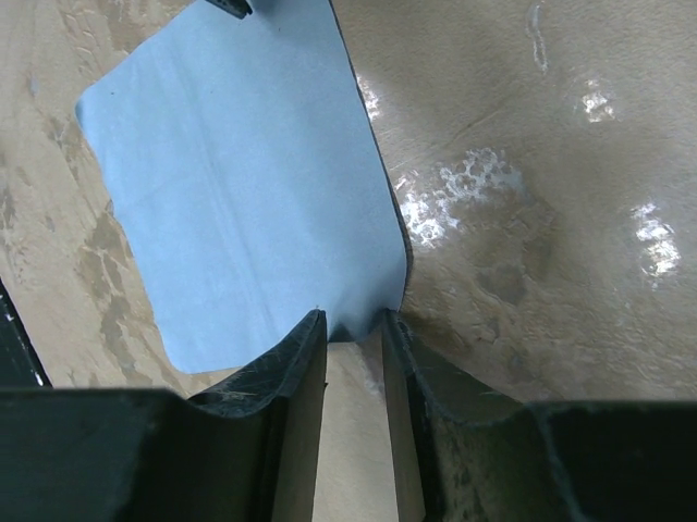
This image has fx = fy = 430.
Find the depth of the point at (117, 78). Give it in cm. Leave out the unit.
18.5

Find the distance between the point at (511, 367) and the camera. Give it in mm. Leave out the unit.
138

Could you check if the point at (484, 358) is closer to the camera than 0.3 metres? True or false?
true

